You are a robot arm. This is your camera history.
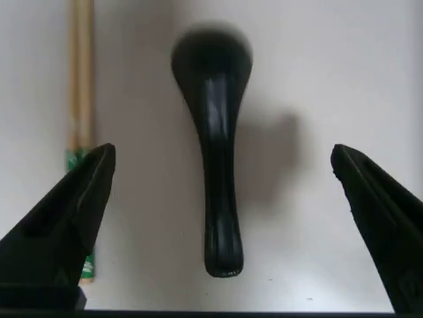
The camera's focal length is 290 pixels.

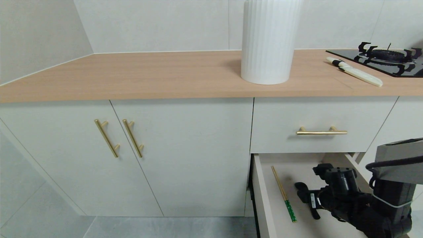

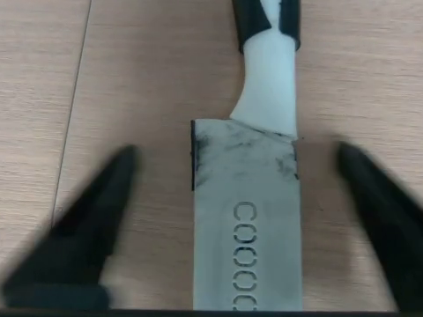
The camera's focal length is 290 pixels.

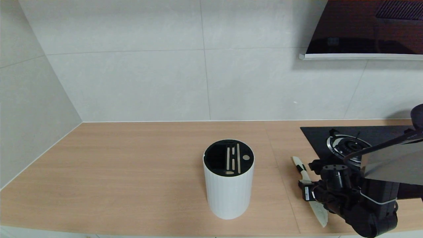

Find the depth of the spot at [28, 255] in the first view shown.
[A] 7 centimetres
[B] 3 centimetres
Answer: A
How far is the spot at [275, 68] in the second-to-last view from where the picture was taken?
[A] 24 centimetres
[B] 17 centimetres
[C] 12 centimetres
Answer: C
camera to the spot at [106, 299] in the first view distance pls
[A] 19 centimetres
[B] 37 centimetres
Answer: A
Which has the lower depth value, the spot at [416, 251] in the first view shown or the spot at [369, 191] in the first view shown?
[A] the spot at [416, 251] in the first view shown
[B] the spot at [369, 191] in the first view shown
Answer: A
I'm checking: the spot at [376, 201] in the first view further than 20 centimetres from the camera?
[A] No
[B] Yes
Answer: A
